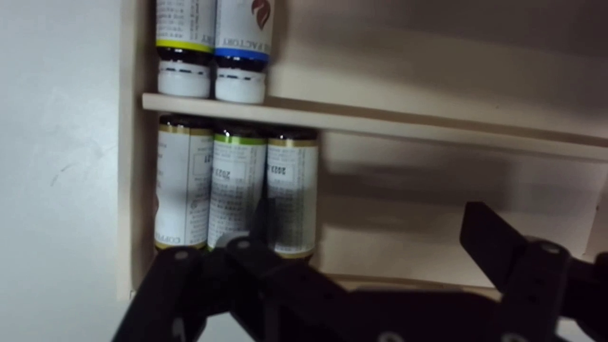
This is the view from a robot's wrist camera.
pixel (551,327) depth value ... 7.3 cm
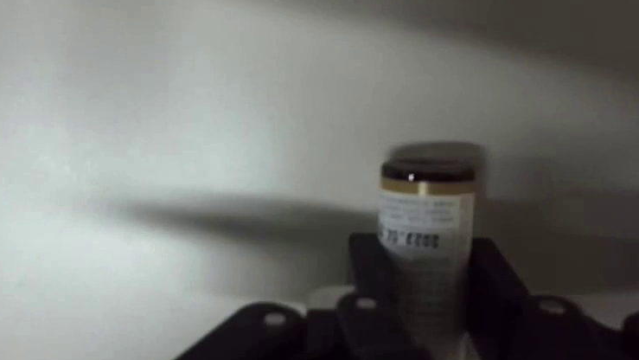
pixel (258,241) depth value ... 17.3 cm
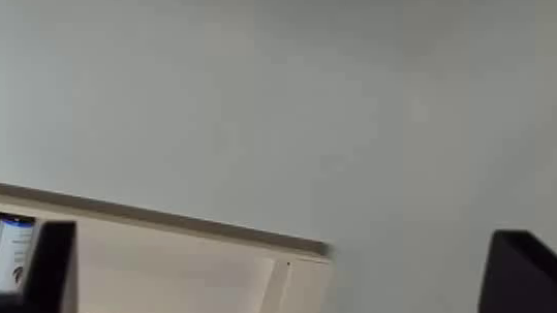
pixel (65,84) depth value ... 49.4 cm
